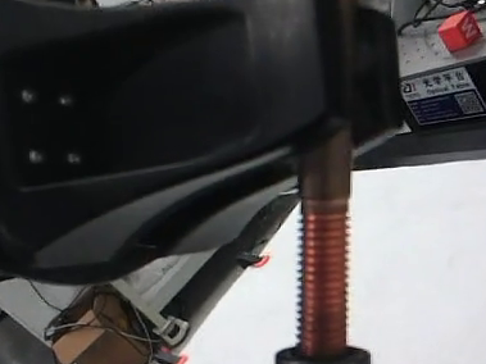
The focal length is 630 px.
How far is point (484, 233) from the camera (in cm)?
54.8
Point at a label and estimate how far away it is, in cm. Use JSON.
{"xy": [439, 98], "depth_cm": 76.0}
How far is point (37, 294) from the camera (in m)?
2.200
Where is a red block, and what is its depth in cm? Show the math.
Position in the image: (459, 31)
Edge pixels: (443, 39), (476, 22)
Apparent span = √((476 − 443)² + (39 − 22)²) = 37 px
True span ≈ 4.1 cm
Distance = focal length × true span / apparent span = 630 × 4.1 / 37 = 69.8 cm
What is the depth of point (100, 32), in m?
0.112
